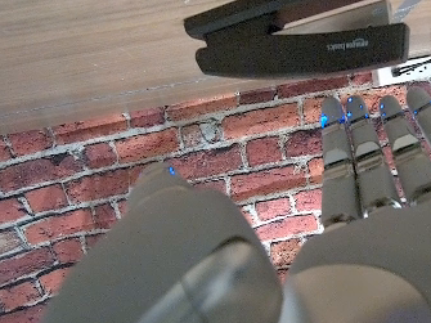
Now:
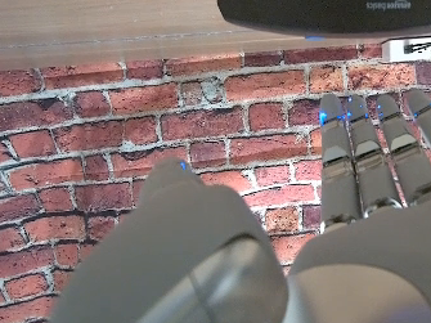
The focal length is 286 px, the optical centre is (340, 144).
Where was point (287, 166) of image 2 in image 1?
[287, 198]
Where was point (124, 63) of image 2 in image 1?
[128, 114]
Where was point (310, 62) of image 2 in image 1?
[303, 94]
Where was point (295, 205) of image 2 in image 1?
[299, 236]
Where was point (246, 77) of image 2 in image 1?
[242, 115]
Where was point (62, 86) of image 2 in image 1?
[71, 141]
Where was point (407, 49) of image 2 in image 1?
[395, 72]
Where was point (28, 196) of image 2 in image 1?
[43, 249]
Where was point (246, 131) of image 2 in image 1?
[245, 167]
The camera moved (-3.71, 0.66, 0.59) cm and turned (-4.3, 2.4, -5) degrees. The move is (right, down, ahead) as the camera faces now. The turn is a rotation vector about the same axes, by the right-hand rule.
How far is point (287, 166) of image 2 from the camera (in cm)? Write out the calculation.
Match in image 1: (287, 198)
Lens distortion: small
Corrected for the turn = (287, 198) rotated by (4.3, -2.4, 5) degrees = (272, 171)
Shift in x = 272 - 287 = -15 px
Pixels from centre = 272 - 340 = -68 px
Depth = (focal length * move right - pixels from centre * move ahead) / shift = (286 * (-3.71) - (-68) * 0.59) / (-15) = (-1061.06 - (-40.12)) / (-15) = -1020.94 / (-15) = 68.1 cm
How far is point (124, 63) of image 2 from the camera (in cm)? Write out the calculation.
Match in image 1: (128, 114)
Lens distortion: small, but non-square pixels can throw off triangulation
Estimated depth ~ 67.7 cm
